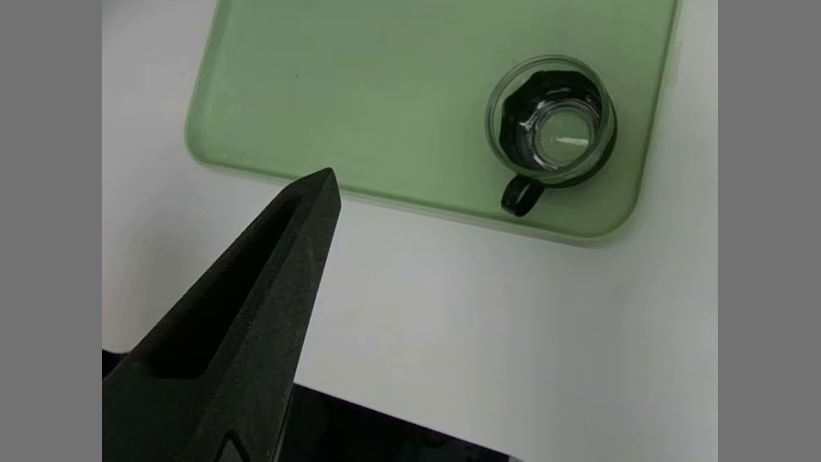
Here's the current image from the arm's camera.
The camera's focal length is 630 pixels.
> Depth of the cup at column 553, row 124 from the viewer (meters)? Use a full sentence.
In this image, the depth of the cup at column 553, row 124 is roughly 0.406 metres.
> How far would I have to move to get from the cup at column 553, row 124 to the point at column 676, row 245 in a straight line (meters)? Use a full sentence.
A straight line from the cup at column 553, row 124 to the point at column 676, row 245 would be 0.114 metres long.
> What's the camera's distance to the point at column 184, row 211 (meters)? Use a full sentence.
The range from the camera to the point at column 184, row 211 is 0.556 metres.
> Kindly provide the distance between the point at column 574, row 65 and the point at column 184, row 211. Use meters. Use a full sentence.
The 3D distance between the point at column 574, row 65 and the point at column 184, row 211 comes to 0.353 metres.
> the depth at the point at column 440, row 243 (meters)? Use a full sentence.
The distance from the camera to the point at column 440, row 243 is 0.440 metres.
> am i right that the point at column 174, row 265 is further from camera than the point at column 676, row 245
Yes.
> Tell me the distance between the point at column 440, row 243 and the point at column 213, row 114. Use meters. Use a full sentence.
The Euclidean distance from the point at column 440, row 243 to the point at column 213, row 114 measures 0.239 metres.
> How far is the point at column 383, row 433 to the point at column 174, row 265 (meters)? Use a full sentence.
The vector from the point at column 383, row 433 to the point at column 174, row 265 has a length of 0.222 metres.
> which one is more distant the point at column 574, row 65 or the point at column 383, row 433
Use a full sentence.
As for the point at column 574, row 65 and the point at column 383, row 433, the farther away is the point at column 383, row 433.
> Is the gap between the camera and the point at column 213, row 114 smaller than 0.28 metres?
No.
